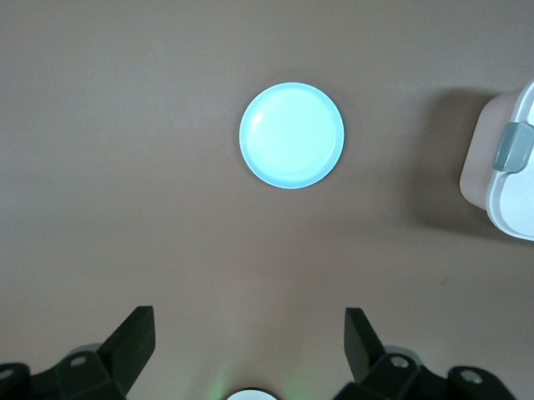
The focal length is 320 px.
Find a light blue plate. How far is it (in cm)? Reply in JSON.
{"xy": [292, 135], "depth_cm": 58.6}
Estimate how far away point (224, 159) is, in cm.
60.9
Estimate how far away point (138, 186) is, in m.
0.630
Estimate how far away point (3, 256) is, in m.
0.680
